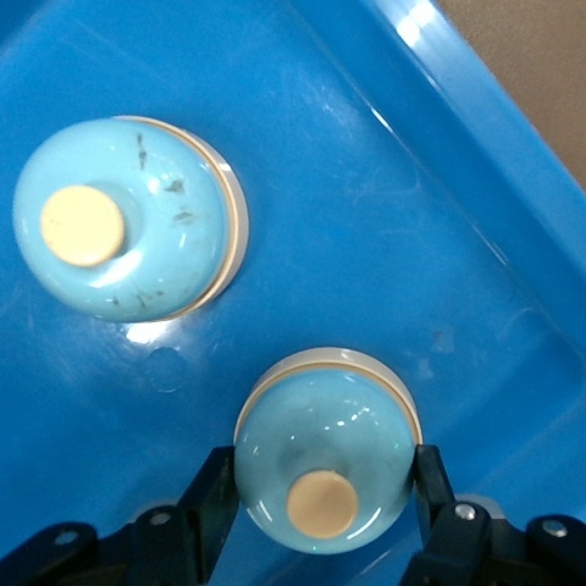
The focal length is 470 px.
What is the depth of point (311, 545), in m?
0.14
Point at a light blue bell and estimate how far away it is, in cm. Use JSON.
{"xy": [326, 454], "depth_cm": 13.1}
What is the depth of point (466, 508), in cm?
11.3
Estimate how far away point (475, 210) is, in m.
0.15
